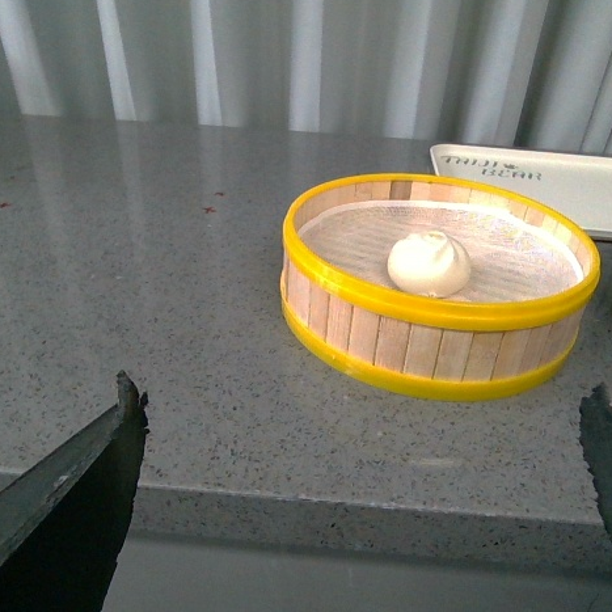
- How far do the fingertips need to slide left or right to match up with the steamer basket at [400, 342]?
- To line the gripper up with the steamer basket at [400, 342], it needs to move 4.2 centimeters right.
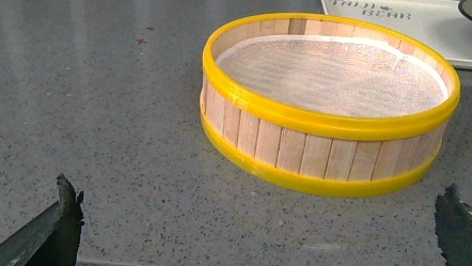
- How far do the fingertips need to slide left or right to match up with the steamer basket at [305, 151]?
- To line the gripper up with the steamer basket at [305, 151], it needs to move 5.4 centimeters right.
